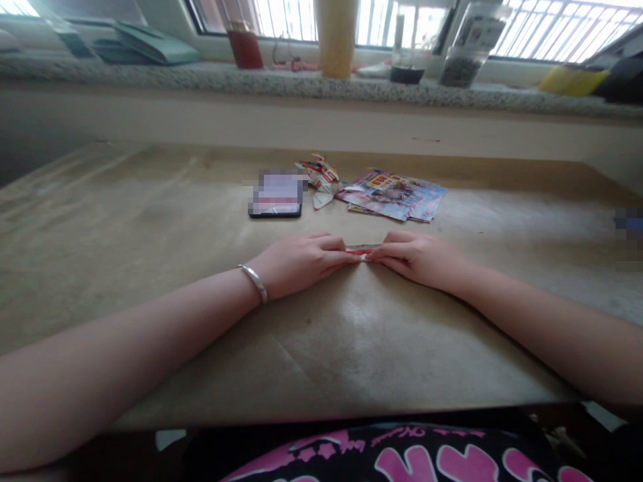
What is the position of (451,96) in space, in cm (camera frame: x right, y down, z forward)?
(23.9, -35.6, 36.6)

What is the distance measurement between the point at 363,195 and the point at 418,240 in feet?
0.642

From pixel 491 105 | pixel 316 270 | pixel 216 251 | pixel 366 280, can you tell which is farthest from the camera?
pixel 491 105

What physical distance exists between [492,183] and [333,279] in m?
0.433

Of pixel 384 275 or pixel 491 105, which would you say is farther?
pixel 491 105

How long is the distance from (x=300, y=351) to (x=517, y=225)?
0.401m

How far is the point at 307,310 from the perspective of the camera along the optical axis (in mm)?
239

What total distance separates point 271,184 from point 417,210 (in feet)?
0.911

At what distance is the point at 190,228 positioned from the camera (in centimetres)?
33.1

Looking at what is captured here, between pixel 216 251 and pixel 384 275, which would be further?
pixel 216 251

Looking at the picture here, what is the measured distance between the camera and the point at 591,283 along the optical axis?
234 mm

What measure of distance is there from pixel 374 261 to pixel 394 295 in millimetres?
64

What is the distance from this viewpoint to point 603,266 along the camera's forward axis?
254mm

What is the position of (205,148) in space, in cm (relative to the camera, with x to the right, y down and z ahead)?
(-24.4, -26.7, 50.6)

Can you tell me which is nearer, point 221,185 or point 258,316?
point 258,316

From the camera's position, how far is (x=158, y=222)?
1.115 ft

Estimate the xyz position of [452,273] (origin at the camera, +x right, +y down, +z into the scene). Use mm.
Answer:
(135, 44, 203)

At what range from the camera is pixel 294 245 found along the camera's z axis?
0.234 m

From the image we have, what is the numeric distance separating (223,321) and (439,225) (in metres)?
0.327

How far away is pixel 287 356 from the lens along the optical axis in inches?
8.06

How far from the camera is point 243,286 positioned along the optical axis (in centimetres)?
20.5

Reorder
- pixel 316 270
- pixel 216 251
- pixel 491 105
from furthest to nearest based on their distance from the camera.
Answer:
pixel 491 105, pixel 216 251, pixel 316 270

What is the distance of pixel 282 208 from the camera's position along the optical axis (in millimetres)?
348
